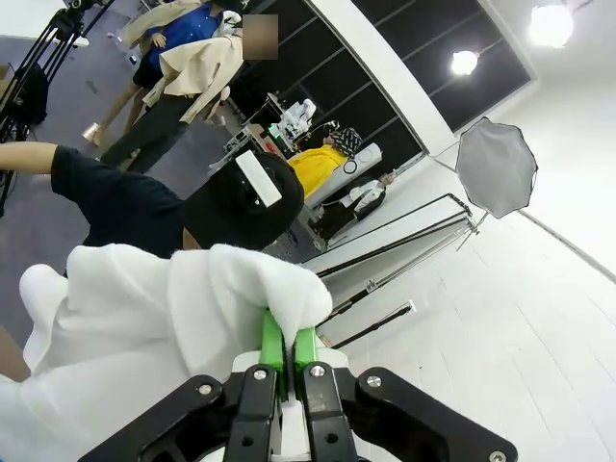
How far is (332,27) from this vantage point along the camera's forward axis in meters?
5.204

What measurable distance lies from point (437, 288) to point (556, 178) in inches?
56.20

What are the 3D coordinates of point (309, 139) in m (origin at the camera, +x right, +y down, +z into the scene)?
(0.016, -1.497, 4.996)

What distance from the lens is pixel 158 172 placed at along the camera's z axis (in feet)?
10.220

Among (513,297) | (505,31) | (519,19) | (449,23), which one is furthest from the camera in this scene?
(449,23)

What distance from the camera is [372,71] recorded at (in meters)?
5.279

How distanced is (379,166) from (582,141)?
12.603 feet

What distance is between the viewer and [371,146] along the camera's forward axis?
5.115 meters

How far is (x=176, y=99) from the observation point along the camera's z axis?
2.027 m

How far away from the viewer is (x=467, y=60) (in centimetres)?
420.8

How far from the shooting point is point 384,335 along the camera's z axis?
267.5 cm

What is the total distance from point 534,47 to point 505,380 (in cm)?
468.2

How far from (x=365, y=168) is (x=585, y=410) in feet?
15.412

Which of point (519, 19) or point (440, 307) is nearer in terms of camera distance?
point (440, 307)

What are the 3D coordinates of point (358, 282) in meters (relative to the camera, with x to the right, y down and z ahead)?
(0.530, 0.441, 3.650)

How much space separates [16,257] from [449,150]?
5.572 meters

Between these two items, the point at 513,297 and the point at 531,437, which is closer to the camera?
the point at 531,437

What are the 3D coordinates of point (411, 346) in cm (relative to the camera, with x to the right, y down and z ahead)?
(72.6, 74.8, 231.4)

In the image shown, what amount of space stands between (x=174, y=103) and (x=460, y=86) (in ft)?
15.661

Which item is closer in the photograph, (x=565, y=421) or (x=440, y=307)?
(x=565, y=421)

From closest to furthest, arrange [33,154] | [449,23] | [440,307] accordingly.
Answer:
[33,154]
[440,307]
[449,23]

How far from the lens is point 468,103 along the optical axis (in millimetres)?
5067

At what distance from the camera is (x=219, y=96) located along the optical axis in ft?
7.528
